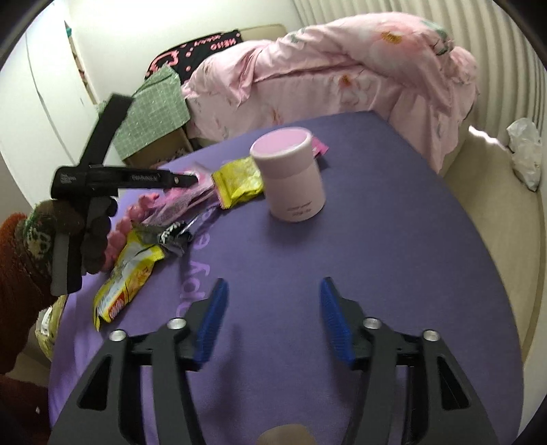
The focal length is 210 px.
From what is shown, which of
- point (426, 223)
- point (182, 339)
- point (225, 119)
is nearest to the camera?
point (182, 339)

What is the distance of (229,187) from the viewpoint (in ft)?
0.718

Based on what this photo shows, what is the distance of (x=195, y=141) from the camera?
174.8 centimetres

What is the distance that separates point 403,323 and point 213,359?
0.405 ft

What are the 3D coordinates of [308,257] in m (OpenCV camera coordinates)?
(0.026, 0.020, 0.155)

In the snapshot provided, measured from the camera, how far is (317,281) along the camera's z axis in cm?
14.0

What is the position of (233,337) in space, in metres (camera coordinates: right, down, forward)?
(-0.027, 0.072, 0.128)

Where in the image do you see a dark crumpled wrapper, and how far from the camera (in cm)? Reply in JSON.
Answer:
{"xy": [167, 237], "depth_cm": 18.5}

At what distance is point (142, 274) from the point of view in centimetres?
18.3

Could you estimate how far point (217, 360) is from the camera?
118mm

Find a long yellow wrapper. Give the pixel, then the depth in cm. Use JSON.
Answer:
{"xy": [127, 274], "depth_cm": 17.5}

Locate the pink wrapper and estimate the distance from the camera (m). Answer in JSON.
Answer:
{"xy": [184, 200], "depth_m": 0.235}

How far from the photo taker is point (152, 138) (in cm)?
140.3

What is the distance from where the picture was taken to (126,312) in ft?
0.545

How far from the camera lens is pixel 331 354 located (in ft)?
0.342

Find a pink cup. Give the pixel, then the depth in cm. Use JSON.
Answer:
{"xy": [291, 181], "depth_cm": 15.5}

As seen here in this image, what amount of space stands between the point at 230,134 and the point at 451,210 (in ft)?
3.466

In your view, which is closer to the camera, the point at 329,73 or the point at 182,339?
the point at 182,339

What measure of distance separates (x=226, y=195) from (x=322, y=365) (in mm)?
182

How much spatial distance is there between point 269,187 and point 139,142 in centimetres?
174.3

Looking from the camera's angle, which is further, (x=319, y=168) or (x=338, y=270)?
(x=319, y=168)

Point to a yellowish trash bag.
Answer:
(48,328)

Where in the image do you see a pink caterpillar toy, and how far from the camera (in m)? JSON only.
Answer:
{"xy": [125, 221], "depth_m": 0.242}
